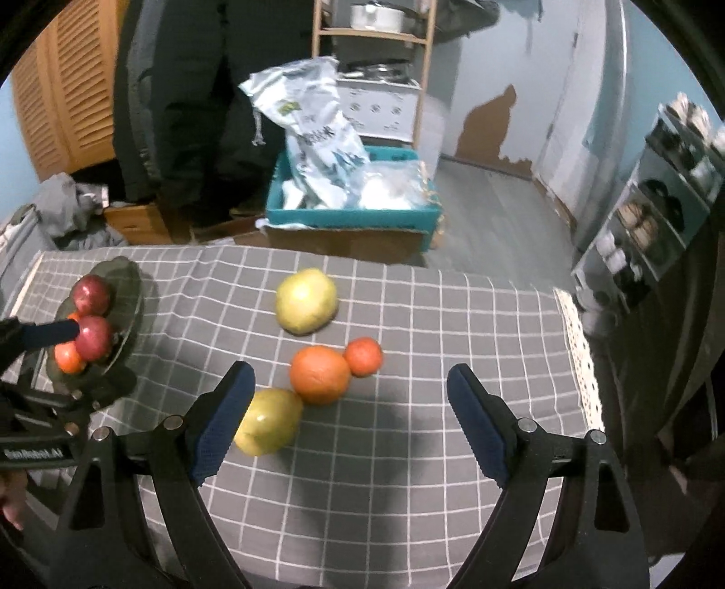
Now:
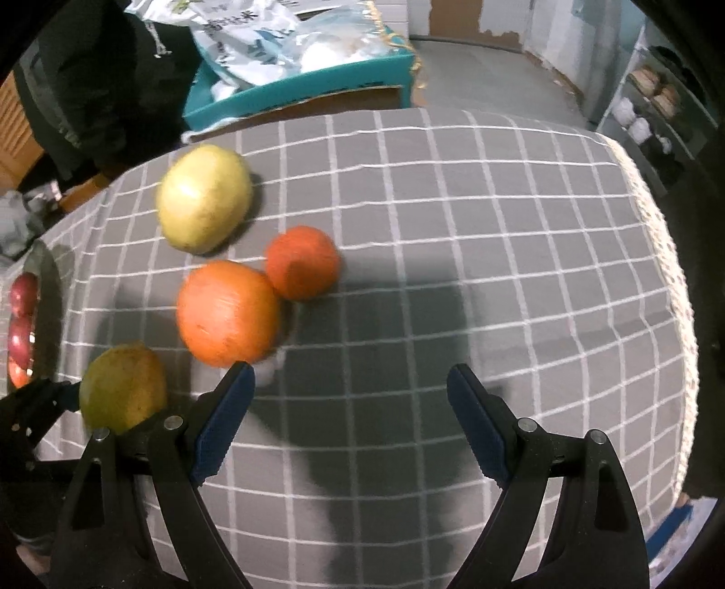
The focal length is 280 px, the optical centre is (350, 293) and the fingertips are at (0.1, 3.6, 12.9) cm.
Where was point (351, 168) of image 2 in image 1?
[392, 304]
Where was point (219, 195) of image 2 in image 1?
[325, 307]
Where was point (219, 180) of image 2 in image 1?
[327, 298]
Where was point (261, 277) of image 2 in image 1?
[344, 359]
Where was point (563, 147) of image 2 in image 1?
[521, 304]
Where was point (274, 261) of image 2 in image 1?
[351, 352]
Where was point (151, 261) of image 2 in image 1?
[251, 325]
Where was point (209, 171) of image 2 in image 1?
[323, 291]
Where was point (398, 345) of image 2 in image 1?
[404, 407]
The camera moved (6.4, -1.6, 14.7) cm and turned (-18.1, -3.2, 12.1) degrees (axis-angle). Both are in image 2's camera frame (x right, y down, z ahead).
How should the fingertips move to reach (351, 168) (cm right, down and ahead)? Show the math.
Same point in image 1: (392, 304)
Lens distortion: small
Corrected for the turn = (392, 304) rotated by (18.1, 3.2, -12.1) degrees = (402, 202)
Shift in x = 402 - 351 = 51 px
Pixels from centre = 402 - 350 = 52 px
Depth = (focal length * move right - pixels from centre * move ahead) / shift = (280 * 6.4 - 52 * 14.7) / 51 = (1792 - 764.4) / 51 = 1027.6 / 51 = 20.1 cm
Right of the camera: about 0.1 cm
Down from the camera: about -9.7 cm
From the fingertips = (right, down, depth) - fingertips = (0.1, -9.7, 20.1) - (0.1, 3.6, 12.9) = (0.0, -13.3, 7.2) cm
Between the fingers? no
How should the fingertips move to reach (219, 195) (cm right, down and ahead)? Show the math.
Same point in image 1: (325, 307)
Lens distortion: too large to triangulate
Depth by eye: about 15.5 cm
Right of the camera: about -8.3 cm
Down from the camera: about -6.2 cm
From the fingertips = (right, down, depth) - fingertips = (-8.3, -6.2, 15.5) - (0.1, 3.6, 12.9) = (-8.4, -9.8, 2.6) cm
Between the fingers? no
